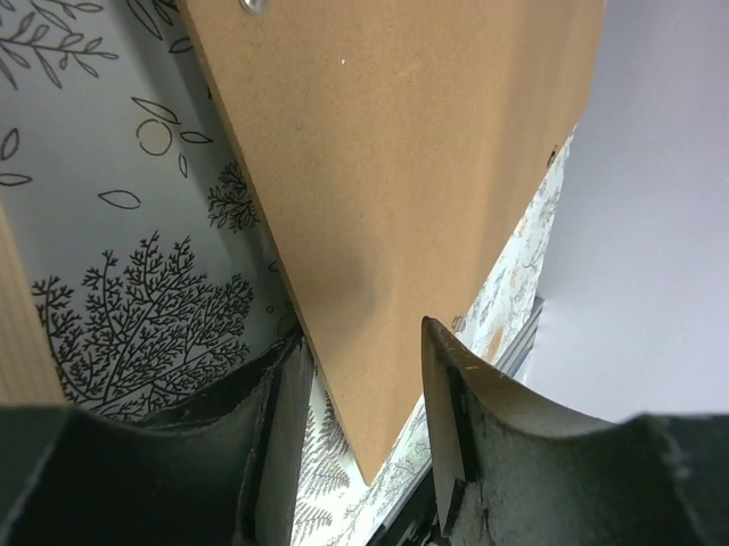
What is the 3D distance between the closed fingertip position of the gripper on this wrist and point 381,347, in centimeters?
4.0

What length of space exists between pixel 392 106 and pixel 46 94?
9.4 cm

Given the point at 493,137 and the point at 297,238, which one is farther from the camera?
the point at 493,137

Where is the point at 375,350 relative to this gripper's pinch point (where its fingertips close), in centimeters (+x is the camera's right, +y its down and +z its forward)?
(0.4, 1.2, 3.3)

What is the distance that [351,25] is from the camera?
112 millimetres

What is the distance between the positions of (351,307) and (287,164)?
0.204 feet

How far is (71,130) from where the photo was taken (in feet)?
0.25

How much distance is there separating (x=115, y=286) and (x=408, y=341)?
144mm

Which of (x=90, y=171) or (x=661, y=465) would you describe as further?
(x=90, y=171)

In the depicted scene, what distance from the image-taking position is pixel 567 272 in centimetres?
54.9

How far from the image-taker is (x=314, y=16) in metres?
0.10

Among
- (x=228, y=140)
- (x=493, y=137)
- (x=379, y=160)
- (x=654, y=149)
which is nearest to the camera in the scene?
(x=228, y=140)

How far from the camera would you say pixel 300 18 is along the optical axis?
0.318 ft

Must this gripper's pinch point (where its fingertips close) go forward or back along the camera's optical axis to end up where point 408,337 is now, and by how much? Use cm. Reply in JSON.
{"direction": "forward", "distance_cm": 6.2}

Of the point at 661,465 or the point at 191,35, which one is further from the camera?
the point at 191,35

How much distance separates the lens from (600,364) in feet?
1.88

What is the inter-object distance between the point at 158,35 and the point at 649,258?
1.764ft

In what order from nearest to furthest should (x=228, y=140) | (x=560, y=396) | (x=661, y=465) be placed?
(x=661, y=465), (x=228, y=140), (x=560, y=396)

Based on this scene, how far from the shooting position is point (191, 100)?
9.3 centimetres

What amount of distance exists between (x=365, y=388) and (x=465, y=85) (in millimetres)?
132

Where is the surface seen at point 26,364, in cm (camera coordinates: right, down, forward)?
(-4.9, 1.3, 6.3)

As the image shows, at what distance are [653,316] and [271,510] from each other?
0.55 m

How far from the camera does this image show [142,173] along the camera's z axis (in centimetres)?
8.9

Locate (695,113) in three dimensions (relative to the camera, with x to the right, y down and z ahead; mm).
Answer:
(309, -154, 421)

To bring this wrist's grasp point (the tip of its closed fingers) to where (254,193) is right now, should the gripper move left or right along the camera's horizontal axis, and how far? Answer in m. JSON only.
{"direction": "left", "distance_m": 0.025}

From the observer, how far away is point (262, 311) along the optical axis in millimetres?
132

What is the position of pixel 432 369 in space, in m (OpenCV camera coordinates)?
(0.016, 0.025, 0.118)
